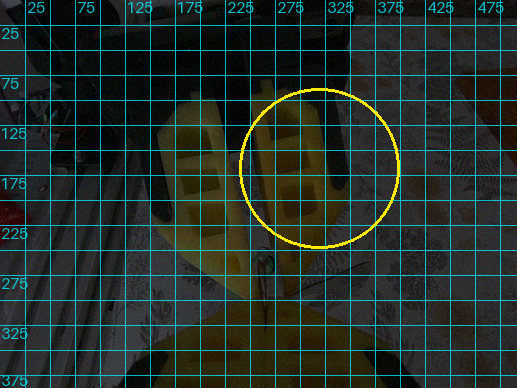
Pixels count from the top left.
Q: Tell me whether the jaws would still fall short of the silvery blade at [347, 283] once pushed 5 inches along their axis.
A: yes
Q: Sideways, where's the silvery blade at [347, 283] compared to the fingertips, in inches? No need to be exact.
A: 3 to the right
